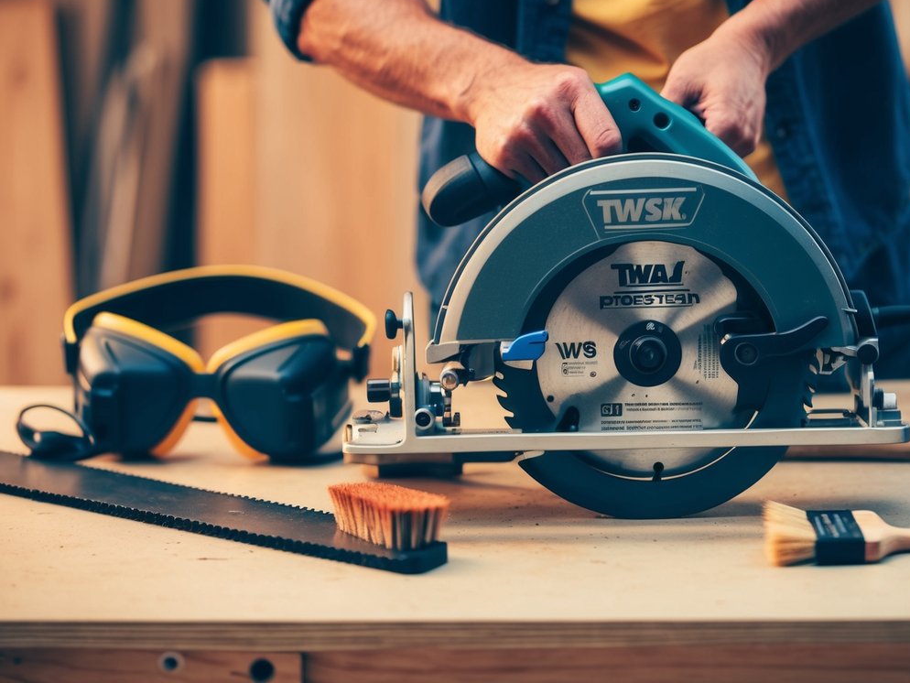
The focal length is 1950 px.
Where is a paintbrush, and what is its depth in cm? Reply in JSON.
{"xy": [882, 536], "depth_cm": 116.1}
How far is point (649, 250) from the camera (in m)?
1.213
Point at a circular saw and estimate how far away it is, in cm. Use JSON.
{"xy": [633, 329], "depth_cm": 122.2}
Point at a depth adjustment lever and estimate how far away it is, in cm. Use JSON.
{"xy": [763, 341], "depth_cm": 121.0}
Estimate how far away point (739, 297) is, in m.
1.225
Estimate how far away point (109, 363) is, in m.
1.359
